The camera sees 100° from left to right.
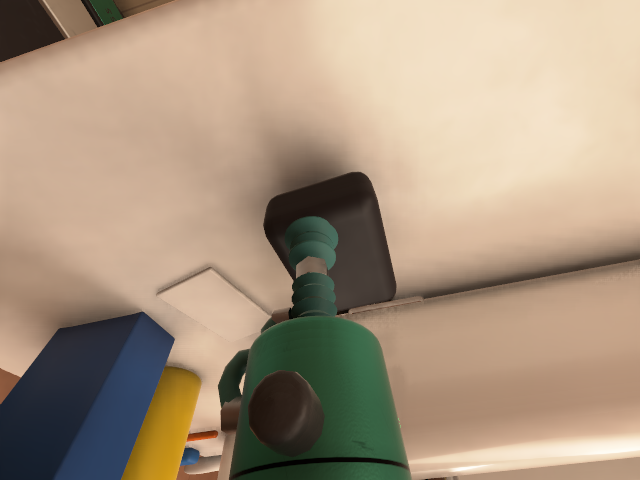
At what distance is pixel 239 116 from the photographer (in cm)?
13.9

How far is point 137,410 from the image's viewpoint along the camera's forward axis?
0.210 metres

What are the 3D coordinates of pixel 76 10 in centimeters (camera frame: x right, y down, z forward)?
(-54.0, -50.9, 60.2)

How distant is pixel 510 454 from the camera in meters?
0.154

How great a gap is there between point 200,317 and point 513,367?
0.794 feet

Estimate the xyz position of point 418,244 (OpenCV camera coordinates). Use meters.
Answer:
(0.073, 0.003, 0.203)

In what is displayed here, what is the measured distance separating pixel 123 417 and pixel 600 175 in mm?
364

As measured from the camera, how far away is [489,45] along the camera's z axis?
12.4 centimetres

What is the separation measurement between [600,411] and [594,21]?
19.9cm

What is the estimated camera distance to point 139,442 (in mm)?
248

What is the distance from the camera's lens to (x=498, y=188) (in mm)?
174

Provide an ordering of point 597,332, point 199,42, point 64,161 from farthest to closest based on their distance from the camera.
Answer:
point 597,332
point 64,161
point 199,42

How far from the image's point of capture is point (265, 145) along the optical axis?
0.149 m

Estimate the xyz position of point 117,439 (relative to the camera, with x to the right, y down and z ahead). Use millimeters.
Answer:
(-142, 140, 191)

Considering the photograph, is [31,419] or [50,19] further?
[50,19]

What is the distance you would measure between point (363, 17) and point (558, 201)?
0.172 m

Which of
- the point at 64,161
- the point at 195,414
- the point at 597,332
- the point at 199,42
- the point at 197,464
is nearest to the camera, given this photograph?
the point at 199,42

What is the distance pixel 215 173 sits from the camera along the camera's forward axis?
0.158 metres

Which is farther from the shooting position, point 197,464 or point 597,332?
point 197,464

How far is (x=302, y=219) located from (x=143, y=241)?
5.34 inches

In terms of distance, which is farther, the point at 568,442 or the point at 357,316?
the point at 357,316

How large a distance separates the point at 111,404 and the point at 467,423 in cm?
23.7

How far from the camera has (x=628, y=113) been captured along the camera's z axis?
0.147m
